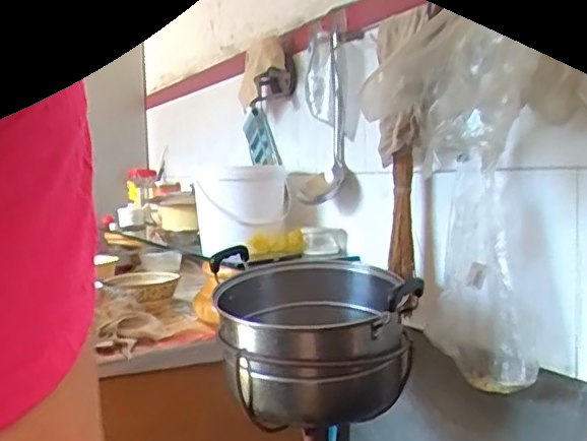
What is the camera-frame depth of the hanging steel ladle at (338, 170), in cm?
134.2
